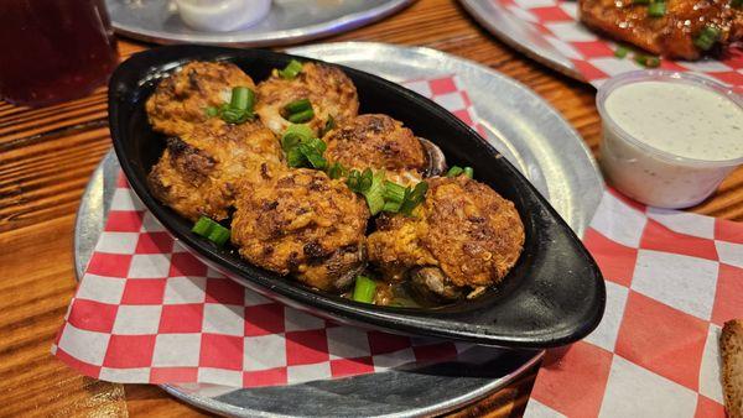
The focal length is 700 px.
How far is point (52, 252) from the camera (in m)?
0.324
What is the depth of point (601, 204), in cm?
34.4
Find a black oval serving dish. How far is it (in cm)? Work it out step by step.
Location: (492, 317)
Edges: (109, 94), (599, 309)
Size in pixels = sqrt((599 - 109)^2 + (309 - 94)^2) = 535 px
Actual size: about 20.0 cm
Depth = focal length * actual size / size in pixels = 700 * 20.0 / 535 = 26.2 cm
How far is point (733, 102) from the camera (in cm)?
37.3
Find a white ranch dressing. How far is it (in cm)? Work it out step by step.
Location: (679, 119)
Edges: (607, 99), (742, 136)
Size in pixels = sqrt((742 - 607)^2 + (136 - 99)^2) = 140 px
Actual size: about 7.3 cm
Depth = focal length * actual size / size in pixels = 700 * 7.3 / 140 = 36.5 cm
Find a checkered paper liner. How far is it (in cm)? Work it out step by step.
Location: (216, 313)
Edges: (63, 324), (494, 350)
Size in pixels = sqrt((494 - 63)^2 + (350 - 324)^2) = 432 px
Actual size: about 17.5 cm
Depth = focal length * actual size / size in pixels = 700 * 17.5 / 432 = 28.4 cm
